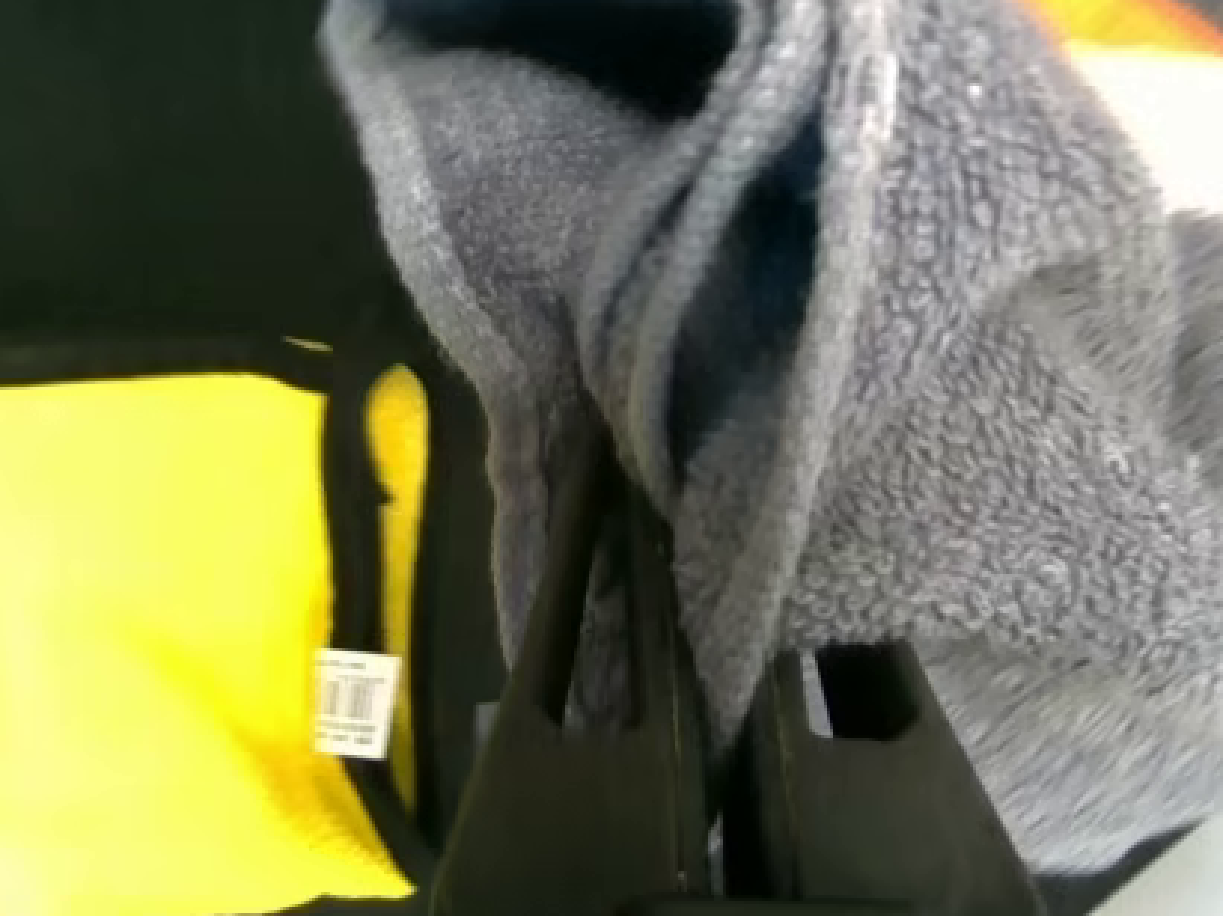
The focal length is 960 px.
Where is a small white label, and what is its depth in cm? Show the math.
Location: (352, 673)
Edge pixels: (349, 757), (359, 654)
Size in pixels = √((359 − 349)² + (757 − 654)²) = 103 px
True size ≈ 2.3 cm
Distance = focal length × true size ÷ size in pixels = 960 × 2.3 ÷ 103 = 21.4 cm
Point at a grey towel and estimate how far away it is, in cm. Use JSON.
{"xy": [1007, 408], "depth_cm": 10.1}
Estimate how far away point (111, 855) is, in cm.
20.6
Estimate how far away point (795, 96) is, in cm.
10.1
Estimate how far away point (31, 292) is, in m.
0.224
